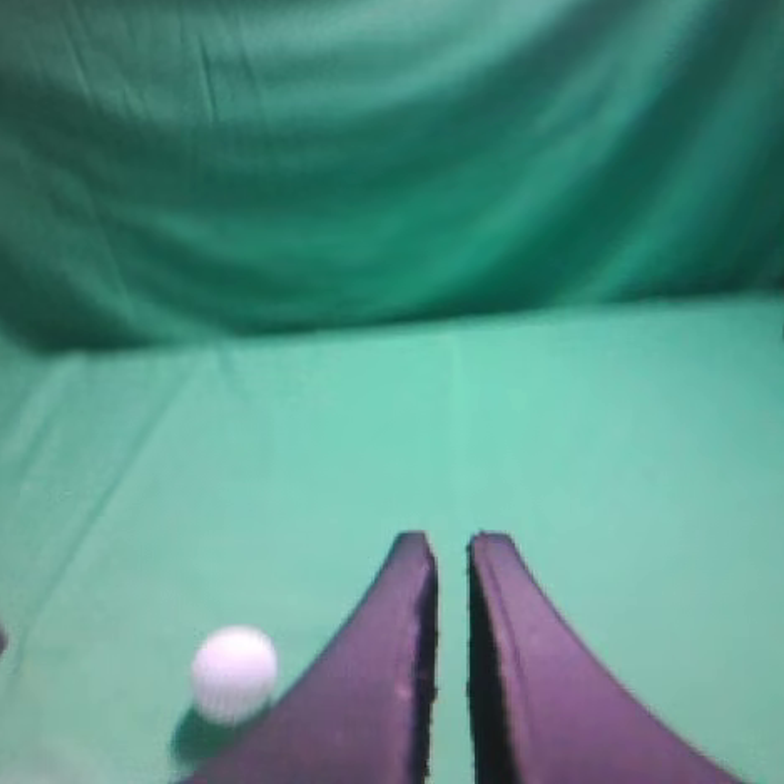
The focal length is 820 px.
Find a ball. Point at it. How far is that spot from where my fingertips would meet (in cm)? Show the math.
Where the fingertips would meet: at (443, 524), depth ≈ 12.1 cm
Ball: at (234, 666), depth ≈ 37.4 cm
Forward = object depth - fingertip depth = 37.4 - 12.1 = 25.3 cm
Right of the fingertips ≈ -9.7 cm
Down from the fingertips ≈ 11.7 cm
Total distance = √(forward² + right² + down²) = √(25.3² + (-9.7)² + 11.7²) = 29.5 cm
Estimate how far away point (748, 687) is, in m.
0.37
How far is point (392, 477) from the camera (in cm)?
54.8
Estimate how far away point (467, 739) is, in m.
0.36
